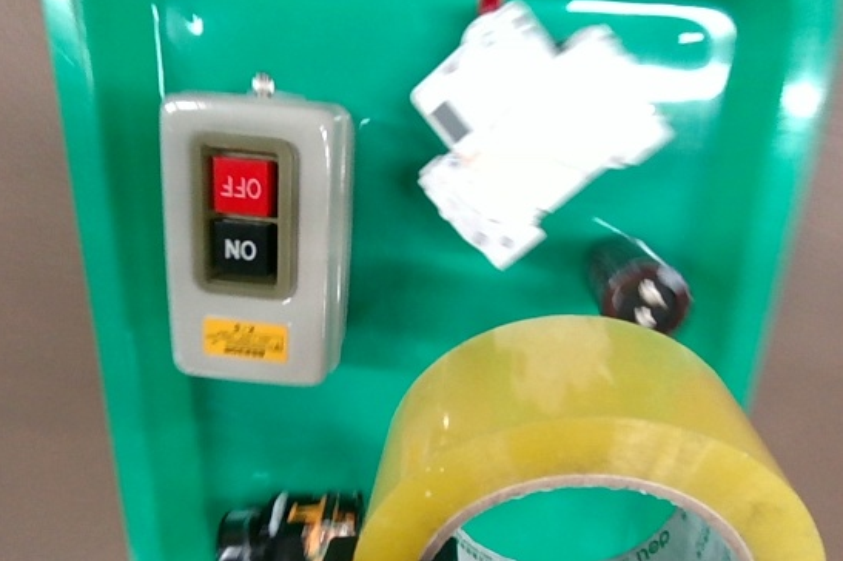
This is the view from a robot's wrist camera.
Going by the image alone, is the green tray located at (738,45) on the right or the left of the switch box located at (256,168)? Right
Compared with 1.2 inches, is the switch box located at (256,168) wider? Yes
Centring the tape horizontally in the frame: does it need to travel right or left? Left
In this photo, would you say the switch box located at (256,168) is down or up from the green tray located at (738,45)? Down
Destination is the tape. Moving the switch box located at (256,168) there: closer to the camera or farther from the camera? Closer
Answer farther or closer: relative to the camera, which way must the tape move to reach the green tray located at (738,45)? Farther
